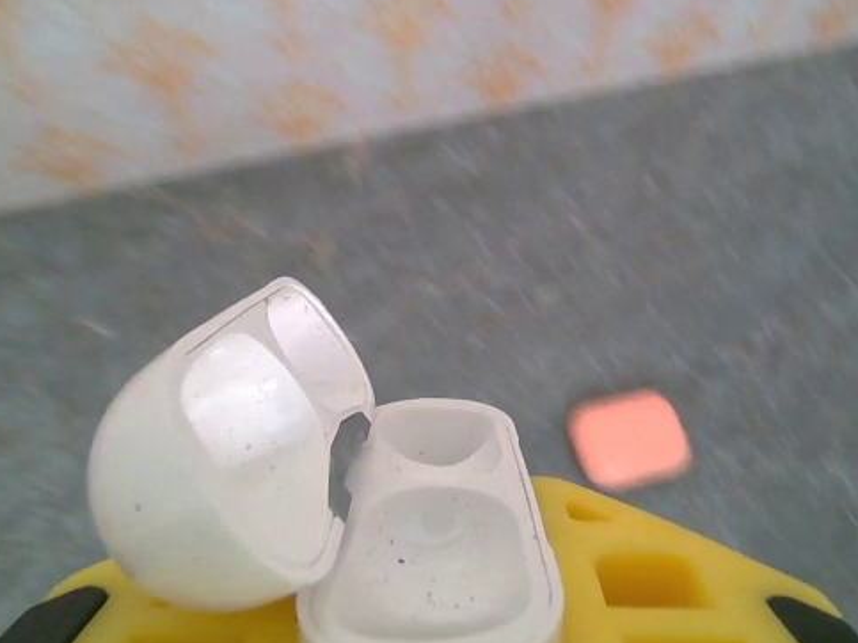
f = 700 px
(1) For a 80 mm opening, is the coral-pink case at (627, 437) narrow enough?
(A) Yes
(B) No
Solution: (A) Yes
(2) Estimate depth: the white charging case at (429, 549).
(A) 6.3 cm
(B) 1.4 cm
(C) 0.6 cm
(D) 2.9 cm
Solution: (A) 6.3 cm
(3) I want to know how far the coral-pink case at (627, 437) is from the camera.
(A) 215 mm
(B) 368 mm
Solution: (B) 368 mm
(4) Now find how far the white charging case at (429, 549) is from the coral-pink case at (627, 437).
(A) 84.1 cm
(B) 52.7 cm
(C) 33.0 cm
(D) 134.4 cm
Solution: (C) 33.0 cm
